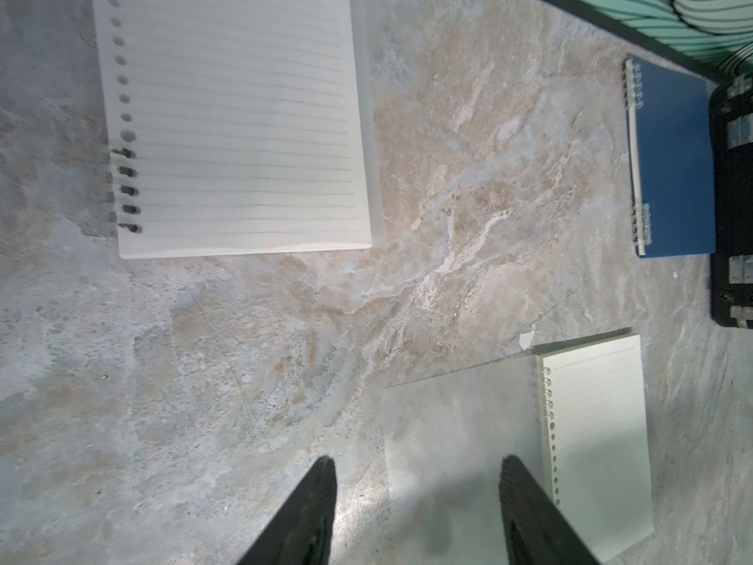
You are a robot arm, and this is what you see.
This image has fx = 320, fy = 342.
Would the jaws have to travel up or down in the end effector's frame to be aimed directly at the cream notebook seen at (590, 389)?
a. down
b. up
a.
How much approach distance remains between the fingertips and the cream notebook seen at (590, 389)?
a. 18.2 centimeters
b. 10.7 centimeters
a.
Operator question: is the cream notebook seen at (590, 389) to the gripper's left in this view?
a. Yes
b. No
b.
